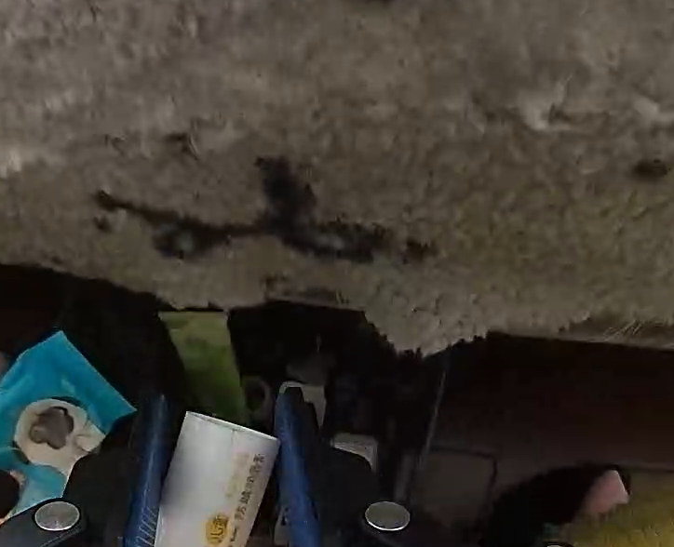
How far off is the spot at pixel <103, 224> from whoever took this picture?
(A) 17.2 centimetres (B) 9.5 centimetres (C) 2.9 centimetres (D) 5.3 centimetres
(A) 17.2 centimetres
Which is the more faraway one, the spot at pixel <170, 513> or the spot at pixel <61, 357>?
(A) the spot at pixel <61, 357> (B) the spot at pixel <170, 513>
(A) the spot at pixel <61, 357>
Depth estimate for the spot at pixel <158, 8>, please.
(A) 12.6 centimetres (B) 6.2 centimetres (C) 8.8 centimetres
(C) 8.8 centimetres
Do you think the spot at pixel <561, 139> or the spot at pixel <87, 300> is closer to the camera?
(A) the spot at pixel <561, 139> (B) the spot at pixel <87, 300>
(A) the spot at pixel <561, 139>
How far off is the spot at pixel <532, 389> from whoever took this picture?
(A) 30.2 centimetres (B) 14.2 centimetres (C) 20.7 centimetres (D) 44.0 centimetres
(D) 44.0 centimetres
